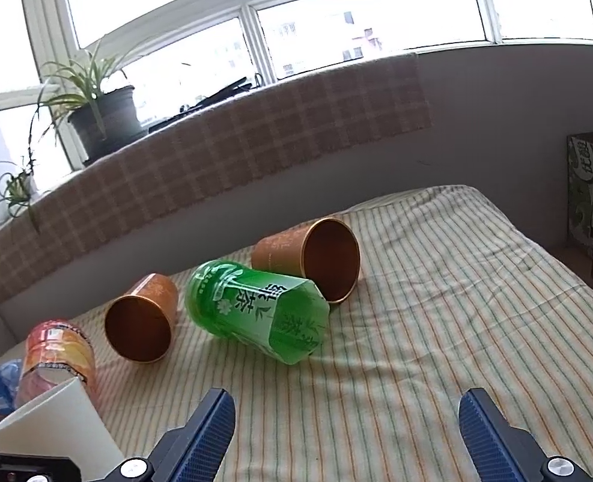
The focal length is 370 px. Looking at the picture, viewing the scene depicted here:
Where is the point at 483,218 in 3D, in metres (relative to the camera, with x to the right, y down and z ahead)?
(0.199, -0.029, 0.364)

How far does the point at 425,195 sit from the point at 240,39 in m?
1.06

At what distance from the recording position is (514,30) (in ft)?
3.81

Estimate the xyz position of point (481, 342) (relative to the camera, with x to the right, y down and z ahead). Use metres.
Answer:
(0.122, 0.065, 0.216)

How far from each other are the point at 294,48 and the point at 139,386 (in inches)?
47.97

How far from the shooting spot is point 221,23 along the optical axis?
114.3 cm

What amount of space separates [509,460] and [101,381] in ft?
1.27

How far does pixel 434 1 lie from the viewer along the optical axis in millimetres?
1133

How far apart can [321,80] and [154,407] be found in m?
0.48

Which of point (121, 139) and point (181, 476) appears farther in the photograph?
point (121, 139)

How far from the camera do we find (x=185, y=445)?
7.8 centimetres

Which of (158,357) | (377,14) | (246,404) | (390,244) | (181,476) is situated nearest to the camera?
(181,476)

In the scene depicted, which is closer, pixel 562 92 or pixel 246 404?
pixel 246 404

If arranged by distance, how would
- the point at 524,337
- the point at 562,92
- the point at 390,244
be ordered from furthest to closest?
1. the point at 562,92
2. the point at 390,244
3. the point at 524,337

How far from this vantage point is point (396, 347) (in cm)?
24.0

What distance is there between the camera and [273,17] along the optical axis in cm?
114.7

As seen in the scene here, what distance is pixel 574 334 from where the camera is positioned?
190mm

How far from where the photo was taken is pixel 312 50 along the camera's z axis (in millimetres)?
1207

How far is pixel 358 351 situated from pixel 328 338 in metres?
0.03

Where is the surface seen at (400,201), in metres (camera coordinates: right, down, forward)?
(0.129, -0.051, 0.451)

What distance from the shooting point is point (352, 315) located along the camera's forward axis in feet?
0.96

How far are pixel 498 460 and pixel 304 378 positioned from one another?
0.636 ft

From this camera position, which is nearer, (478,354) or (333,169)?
(478,354)
